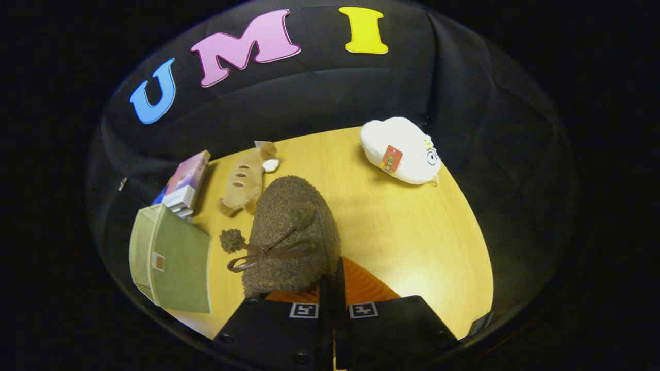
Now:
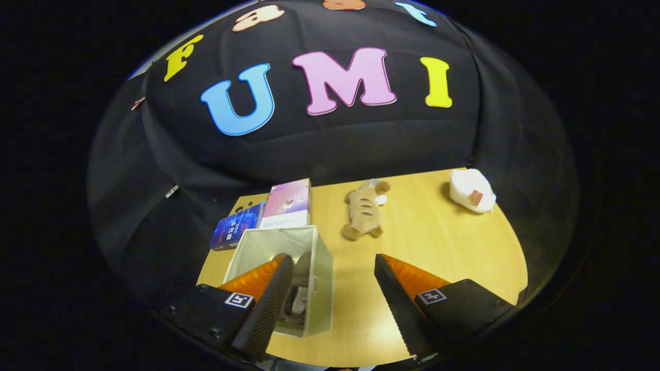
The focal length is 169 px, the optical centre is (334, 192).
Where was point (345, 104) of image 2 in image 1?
[238, 68]
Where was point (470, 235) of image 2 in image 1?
[388, 218]
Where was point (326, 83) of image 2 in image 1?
[217, 56]
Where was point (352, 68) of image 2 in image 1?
[246, 35]
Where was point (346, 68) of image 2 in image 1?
[239, 36]
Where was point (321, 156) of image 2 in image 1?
[223, 124]
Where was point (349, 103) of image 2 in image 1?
[242, 66]
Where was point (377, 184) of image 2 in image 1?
[261, 147]
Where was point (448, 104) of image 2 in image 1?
[382, 50]
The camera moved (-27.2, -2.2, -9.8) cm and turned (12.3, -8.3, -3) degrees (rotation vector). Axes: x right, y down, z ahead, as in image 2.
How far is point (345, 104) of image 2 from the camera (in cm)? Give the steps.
Match in image 1: (238, 68)
Lens distortion: too large to triangulate
Depth ~ 55.1 cm
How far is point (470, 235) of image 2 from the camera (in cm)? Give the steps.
Match in image 1: (388, 218)
Lens distortion: too large to triangulate
Depth ~ 37.9 cm
